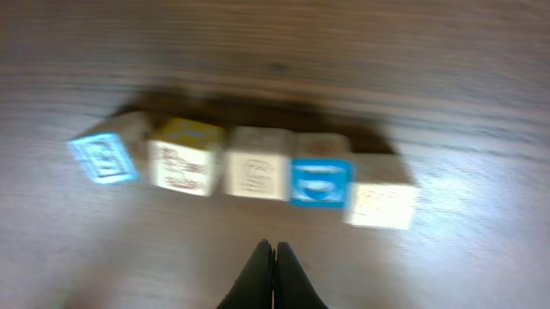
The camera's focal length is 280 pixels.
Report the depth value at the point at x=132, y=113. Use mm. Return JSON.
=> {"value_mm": 170}
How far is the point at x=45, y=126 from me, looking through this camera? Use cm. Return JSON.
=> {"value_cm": 18.2}
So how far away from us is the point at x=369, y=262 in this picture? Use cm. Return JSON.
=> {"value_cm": 20.9}
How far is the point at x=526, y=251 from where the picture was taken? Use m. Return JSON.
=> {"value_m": 0.187}
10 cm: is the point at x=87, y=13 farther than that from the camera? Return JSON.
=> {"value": true}
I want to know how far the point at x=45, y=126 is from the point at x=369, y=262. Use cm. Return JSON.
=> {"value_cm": 24.6}
